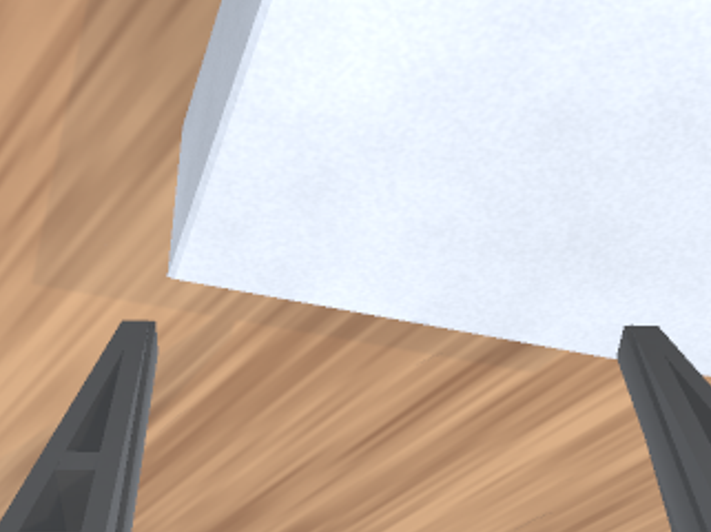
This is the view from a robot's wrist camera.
Question: Which of the point at x=703, y=275 or the point at x=543, y=517 is nearest the gripper's fingertips?
A: the point at x=703, y=275
B: the point at x=543, y=517
Answer: A

Question: Left or right: which way must the jaws travel to line up with the box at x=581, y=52?
A: right
B: left
Answer: A

Question: depth from camera for the box
A: 419 mm
B: 104 mm
C: 208 mm
Answer: B

